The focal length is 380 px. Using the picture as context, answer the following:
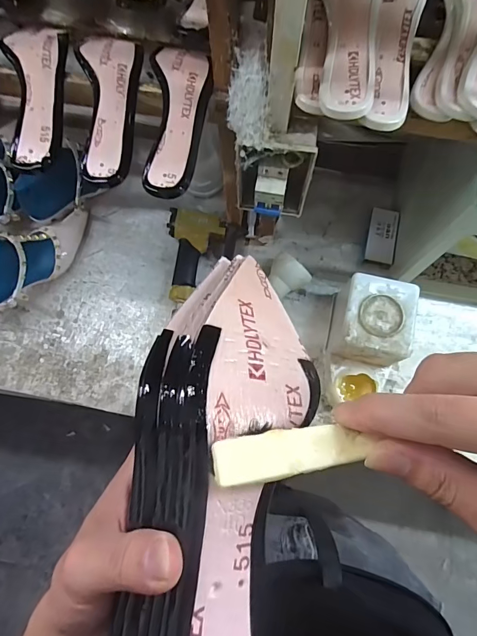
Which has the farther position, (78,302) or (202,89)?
(78,302)

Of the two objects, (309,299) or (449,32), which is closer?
(449,32)

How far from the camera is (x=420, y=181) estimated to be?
61.9 centimetres

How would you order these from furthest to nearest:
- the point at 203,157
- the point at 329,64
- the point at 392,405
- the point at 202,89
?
the point at 203,157, the point at 202,89, the point at 329,64, the point at 392,405

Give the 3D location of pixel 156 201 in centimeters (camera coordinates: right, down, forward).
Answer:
(-15.6, -22.1, 72.7)

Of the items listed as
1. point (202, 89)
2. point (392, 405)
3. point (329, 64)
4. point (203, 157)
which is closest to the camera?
point (392, 405)

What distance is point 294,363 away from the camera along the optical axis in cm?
22.0

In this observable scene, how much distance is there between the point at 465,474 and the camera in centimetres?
15.8

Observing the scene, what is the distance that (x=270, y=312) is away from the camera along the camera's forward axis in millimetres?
238

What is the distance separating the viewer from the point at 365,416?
6.63 inches

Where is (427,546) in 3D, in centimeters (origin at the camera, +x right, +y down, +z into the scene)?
(57.5, 69.6, 116.6)

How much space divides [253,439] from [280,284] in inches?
19.37

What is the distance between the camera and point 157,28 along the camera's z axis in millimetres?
453

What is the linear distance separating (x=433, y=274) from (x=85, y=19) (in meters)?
0.623

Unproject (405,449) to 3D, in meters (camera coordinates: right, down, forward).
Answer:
(0.072, 0.057, 0.165)

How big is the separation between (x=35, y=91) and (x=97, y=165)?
119 mm

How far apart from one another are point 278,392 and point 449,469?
8.3 cm

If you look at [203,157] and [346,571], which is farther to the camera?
[203,157]

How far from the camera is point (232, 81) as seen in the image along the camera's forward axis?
1.332ft

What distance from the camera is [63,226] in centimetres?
67.8

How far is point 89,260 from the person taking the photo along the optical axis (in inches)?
28.30

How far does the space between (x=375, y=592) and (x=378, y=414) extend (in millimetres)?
377

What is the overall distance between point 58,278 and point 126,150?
1.186 feet
